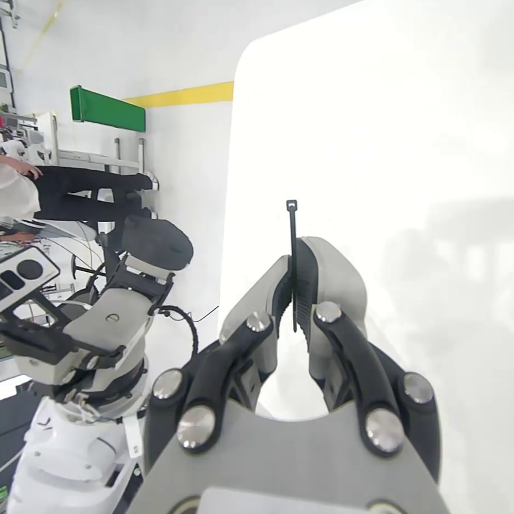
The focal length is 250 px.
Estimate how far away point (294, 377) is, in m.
0.39
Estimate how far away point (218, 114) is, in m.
1.52
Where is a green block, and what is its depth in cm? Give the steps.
Location: (90, 106)
Edge pixels: (105, 125), (109, 97)
Apparent size = sqrt((109 - 105)**2 + (125 - 97)**2) = 28 px
True size ~ 21.3 cm
Distance = focal length * true size / apparent size = 250 * 21.3 / 28 = 190.2 cm
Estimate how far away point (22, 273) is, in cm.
21.9
